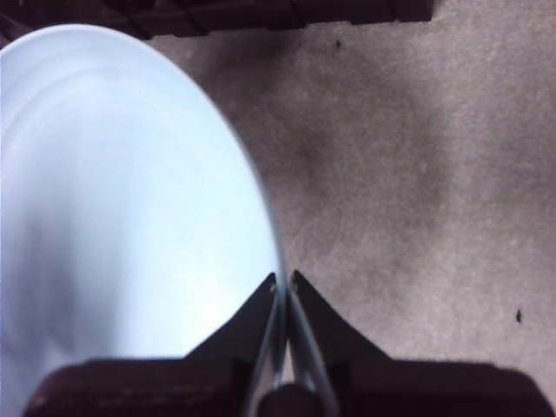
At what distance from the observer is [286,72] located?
0.784 feet

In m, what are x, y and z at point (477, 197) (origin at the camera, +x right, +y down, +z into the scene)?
(0.093, -0.005, 0.190)

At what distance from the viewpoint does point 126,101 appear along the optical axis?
0.164 m

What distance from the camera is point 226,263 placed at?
5.85 inches

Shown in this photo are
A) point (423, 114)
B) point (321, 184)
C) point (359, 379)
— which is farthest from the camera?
point (321, 184)

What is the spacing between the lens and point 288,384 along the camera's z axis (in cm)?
7.3

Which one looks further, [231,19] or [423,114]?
[231,19]

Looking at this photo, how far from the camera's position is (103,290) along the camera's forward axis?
0.181 meters

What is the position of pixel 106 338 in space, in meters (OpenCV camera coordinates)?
(-0.081, 0.060, 0.179)

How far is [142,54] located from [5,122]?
0.290 feet

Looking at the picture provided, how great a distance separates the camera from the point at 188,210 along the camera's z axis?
15.8 cm

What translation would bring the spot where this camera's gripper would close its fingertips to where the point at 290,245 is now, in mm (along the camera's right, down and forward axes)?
(2, -7, 111)

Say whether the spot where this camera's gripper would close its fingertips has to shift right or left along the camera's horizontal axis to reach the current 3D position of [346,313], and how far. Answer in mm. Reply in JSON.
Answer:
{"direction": "right", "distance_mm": 33}

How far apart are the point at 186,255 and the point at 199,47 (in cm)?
17.1

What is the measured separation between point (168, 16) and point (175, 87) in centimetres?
13.3

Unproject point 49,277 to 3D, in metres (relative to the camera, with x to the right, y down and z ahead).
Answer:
(-0.116, 0.035, 0.194)

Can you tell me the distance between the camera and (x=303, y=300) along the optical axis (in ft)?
0.353

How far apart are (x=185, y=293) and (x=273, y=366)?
66mm

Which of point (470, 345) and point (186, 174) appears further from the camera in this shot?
point (470, 345)

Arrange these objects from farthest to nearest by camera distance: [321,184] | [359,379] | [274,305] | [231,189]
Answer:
[321,184] → [231,189] → [274,305] → [359,379]

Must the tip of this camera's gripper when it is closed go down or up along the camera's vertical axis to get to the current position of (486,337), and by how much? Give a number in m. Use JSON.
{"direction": "down", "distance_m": 0.032}

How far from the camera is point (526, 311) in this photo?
0.179 metres

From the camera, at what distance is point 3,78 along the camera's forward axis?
17.3cm

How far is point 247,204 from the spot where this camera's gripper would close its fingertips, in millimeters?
38

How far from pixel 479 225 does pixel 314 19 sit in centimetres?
14.5

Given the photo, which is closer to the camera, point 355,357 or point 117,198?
point 355,357

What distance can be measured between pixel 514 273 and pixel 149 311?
0.541 feet
